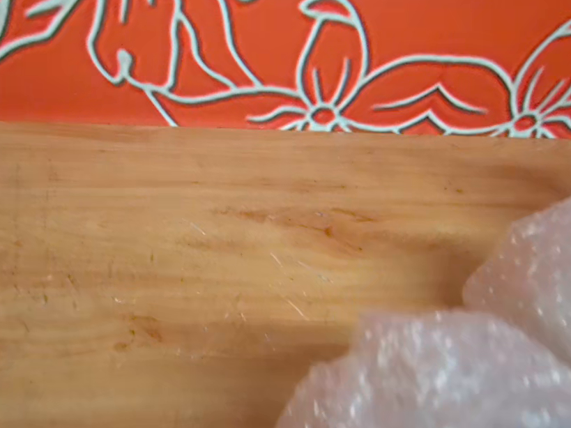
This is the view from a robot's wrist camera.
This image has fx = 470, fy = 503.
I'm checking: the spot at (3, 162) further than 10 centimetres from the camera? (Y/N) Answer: Y.
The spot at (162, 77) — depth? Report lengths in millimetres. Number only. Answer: 465
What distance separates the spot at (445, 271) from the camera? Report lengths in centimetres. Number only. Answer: 34.1
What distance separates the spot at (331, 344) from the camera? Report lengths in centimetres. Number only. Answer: 26.9
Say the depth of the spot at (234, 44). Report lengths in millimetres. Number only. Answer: 468
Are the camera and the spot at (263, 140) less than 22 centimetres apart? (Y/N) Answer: N.
